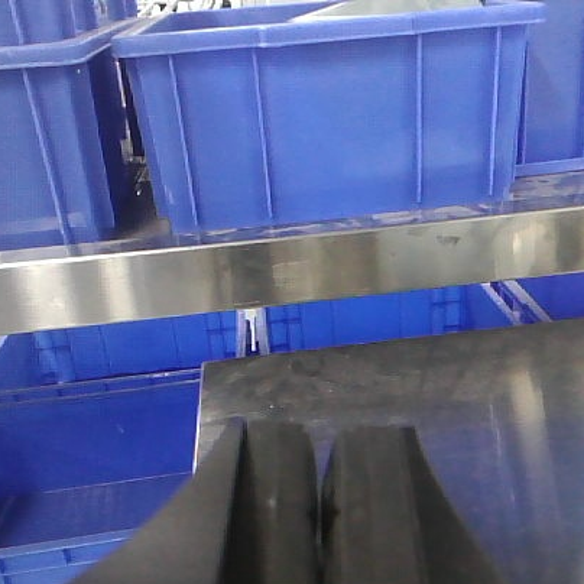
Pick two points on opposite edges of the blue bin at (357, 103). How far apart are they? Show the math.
Physical size ~ 32.5 cm
Endpoints: (142, 130), (520, 84)
Apparent size = sqrt((520 - 142)**2 + (130 - 84)**2) = 381 px
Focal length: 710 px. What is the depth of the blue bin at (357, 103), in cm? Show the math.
Distance from the camera = focal length * physical size / apparent size = 710 * 32.5 / 381 = 60.6 cm
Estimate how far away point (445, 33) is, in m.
0.58
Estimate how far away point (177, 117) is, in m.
0.59
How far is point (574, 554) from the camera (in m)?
0.39
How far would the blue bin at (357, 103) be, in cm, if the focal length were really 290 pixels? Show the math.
Distance from the camera = focal length * physical size / apparent size = 290 * 32.5 / 381 = 24.7 cm
